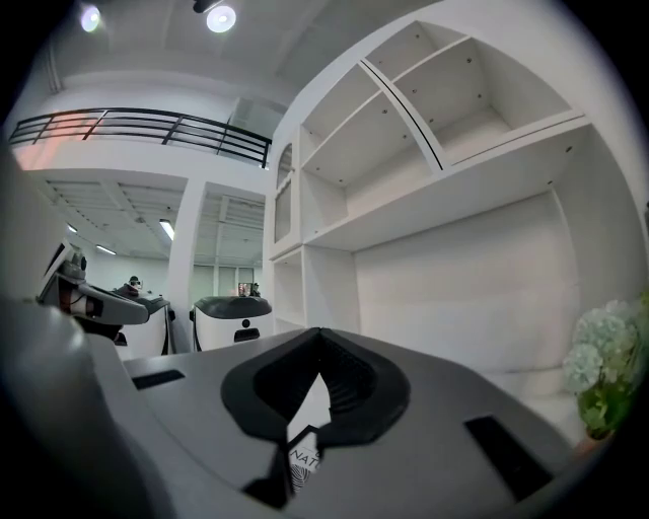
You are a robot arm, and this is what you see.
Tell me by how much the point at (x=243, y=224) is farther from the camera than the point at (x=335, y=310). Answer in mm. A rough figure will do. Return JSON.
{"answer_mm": 2633}

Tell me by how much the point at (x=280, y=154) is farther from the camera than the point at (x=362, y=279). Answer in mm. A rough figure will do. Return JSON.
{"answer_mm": 181}

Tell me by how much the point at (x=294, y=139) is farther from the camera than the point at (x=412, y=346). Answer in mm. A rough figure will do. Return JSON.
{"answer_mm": 242}

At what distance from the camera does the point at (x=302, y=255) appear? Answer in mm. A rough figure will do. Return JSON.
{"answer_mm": 495}

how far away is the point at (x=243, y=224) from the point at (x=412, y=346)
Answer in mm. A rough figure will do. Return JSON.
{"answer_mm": 3558}

